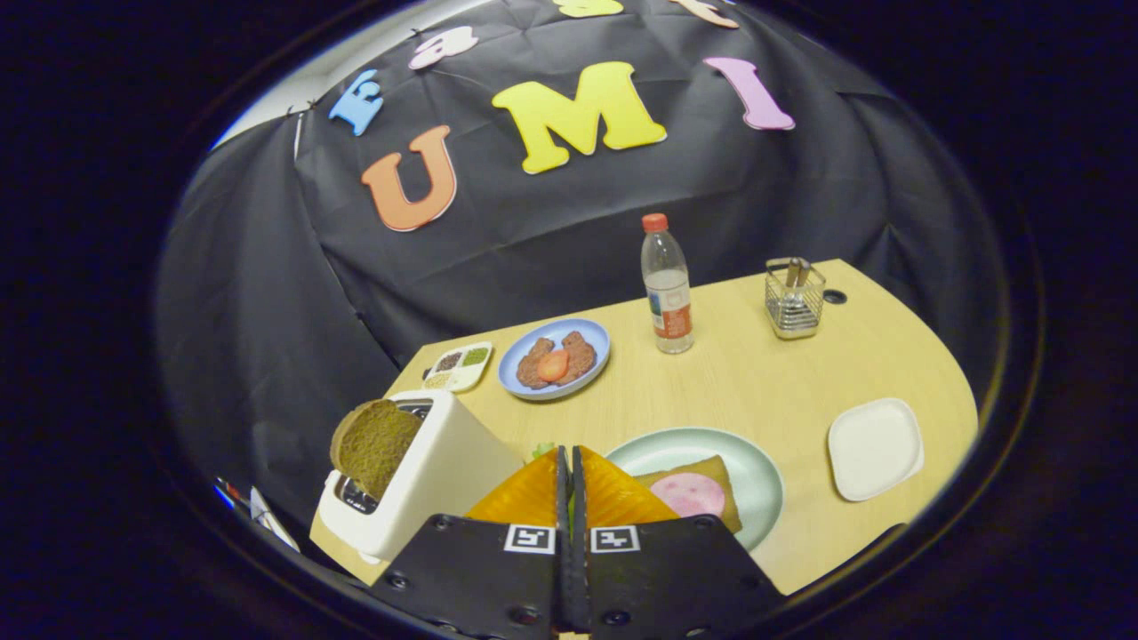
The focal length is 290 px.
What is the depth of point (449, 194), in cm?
63.5
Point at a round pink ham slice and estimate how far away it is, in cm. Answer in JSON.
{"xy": [689, 492], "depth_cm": 20.7}
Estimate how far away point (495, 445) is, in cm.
27.1
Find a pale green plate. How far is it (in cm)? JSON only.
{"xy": [673, 447], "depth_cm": 27.7}
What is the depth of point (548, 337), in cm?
57.5
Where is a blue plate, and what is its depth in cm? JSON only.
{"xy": [558, 327], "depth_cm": 58.2}
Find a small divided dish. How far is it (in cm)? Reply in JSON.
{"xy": [452, 376], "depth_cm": 54.8}
